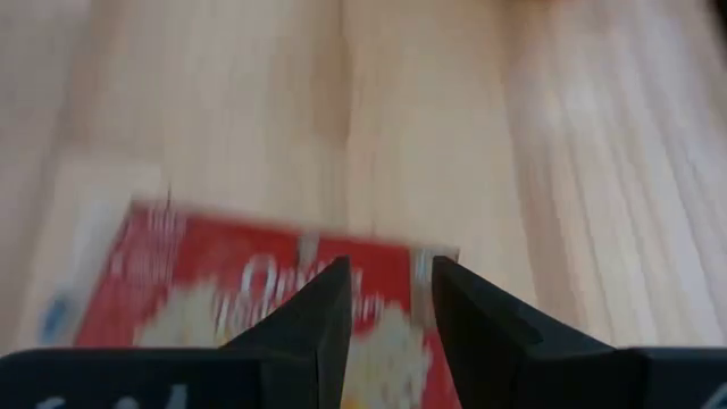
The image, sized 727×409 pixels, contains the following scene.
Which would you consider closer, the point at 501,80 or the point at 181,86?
the point at 181,86

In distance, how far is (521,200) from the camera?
23.0cm

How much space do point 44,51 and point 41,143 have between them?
0.051 meters

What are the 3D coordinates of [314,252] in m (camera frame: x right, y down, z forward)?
(-0.023, 0.023, 0.180)

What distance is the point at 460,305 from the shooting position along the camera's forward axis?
0.083 metres

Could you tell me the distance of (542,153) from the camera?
9.75 inches

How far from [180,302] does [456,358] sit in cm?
12.3

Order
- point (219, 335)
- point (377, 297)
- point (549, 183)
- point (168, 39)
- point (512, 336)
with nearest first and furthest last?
point (512, 336)
point (219, 335)
point (377, 297)
point (168, 39)
point (549, 183)

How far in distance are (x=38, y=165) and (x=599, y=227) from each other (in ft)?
1.029

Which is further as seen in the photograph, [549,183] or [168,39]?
[549,183]

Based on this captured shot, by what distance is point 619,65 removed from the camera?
0.304m

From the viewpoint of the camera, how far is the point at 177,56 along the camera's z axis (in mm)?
199

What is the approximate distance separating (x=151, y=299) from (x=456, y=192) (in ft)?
0.543

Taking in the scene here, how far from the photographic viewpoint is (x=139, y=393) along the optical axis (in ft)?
0.117

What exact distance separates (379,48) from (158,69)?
132mm

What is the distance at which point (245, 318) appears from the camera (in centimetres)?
16.2

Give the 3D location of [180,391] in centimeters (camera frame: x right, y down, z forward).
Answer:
(-1.8, 1.8, 3.6)

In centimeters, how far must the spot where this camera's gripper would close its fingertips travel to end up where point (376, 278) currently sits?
7.5

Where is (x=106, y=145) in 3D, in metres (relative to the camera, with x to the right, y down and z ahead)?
(-0.122, -0.029, 0.174)

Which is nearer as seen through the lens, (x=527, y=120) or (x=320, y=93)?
(x=320, y=93)

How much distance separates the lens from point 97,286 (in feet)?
0.501

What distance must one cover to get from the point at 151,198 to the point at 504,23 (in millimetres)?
272

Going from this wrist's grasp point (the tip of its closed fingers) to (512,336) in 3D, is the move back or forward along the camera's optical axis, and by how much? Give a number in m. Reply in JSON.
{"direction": "back", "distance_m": 0.048}

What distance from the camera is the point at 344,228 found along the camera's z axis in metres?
0.192

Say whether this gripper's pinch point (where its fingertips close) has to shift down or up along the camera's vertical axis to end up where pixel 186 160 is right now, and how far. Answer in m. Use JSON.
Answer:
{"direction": "up", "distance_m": 0.041}

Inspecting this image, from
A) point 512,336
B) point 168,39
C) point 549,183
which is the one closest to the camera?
point 512,336

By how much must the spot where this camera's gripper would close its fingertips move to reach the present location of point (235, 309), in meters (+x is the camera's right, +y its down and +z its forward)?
(-0.066, 0.027, 0.053)
